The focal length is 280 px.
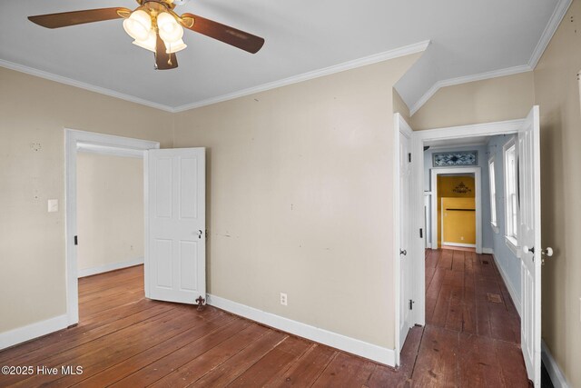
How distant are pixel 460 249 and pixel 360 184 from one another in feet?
19.2

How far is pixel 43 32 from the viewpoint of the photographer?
201cm

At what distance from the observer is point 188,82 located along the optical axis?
2.92 metres

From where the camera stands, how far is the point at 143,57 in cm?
239

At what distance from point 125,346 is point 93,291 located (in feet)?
6.33

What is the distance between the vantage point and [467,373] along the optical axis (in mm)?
2188

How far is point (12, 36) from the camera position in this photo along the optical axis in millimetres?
2064

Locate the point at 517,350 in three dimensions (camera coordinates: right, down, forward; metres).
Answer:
(2.03, 1.39, 2.49)

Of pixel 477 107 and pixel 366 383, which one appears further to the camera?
pixel 477 107

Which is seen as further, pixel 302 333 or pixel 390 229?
pixel 302 333

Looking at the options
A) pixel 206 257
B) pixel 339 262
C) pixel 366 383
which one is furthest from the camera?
pixel 206 257

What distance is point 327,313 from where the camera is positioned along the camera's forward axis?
261cm

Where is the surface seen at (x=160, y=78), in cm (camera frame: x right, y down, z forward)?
(-132, -117, 282)

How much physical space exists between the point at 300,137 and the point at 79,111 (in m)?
2.38

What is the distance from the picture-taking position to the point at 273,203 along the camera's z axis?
116 inches

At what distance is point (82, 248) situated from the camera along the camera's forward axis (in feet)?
15.2

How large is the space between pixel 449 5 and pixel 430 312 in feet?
10.1

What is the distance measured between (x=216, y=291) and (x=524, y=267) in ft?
10.2

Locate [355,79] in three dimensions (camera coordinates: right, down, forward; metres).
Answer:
(0.57, -1.01, 2.46)

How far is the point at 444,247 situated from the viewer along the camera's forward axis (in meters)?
7.15

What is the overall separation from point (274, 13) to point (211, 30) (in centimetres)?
51

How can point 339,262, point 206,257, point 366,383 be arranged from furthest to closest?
point 206,257, point 339,262, point 366,383

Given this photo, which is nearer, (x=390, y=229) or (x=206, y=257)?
(x=390, y=229)
